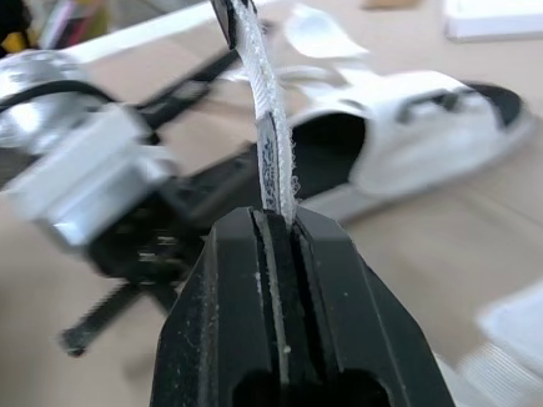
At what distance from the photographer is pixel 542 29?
1.497 feet

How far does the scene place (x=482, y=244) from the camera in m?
0.27

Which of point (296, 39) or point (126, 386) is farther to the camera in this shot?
point (296, 39)

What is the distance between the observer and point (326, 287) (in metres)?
0.07

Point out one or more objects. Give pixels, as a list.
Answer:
- strap (265, 124)

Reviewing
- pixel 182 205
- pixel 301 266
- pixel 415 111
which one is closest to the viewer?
pixel 301 266

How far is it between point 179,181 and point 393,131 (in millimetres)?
130

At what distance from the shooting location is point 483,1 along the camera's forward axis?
0.49 m

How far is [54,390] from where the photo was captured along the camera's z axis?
230 millimetres

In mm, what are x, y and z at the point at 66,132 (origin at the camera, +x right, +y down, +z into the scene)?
(-92, -32, 212)

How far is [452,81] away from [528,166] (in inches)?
2.81

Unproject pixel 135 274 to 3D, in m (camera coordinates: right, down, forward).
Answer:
(-0.054, 0.028, 0.192)

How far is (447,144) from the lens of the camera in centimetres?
29.4

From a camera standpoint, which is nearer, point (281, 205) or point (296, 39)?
point (281, 205)

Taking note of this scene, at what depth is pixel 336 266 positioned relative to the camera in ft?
0.24

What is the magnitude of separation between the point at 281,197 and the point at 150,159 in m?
0.10

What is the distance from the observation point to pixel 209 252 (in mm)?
74

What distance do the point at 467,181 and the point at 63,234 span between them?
239mm
